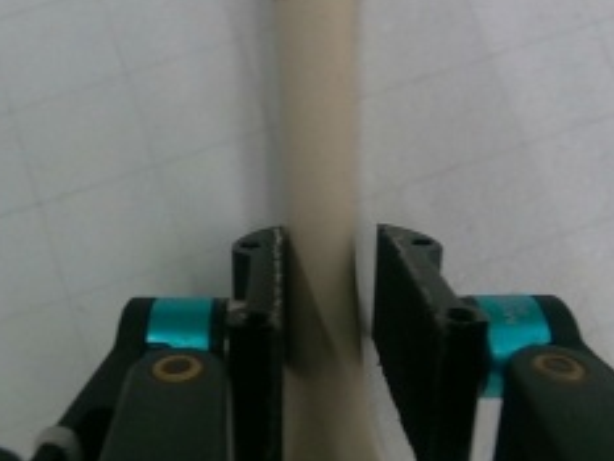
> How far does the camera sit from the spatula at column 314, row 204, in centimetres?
About 9.7cm
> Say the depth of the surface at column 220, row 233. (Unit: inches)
About 4.4in
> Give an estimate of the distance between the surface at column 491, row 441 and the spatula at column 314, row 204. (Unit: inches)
About 2.0in
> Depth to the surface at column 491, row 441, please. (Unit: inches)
About 3.8in
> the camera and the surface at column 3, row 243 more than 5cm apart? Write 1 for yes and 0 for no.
1
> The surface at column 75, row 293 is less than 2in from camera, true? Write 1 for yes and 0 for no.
0
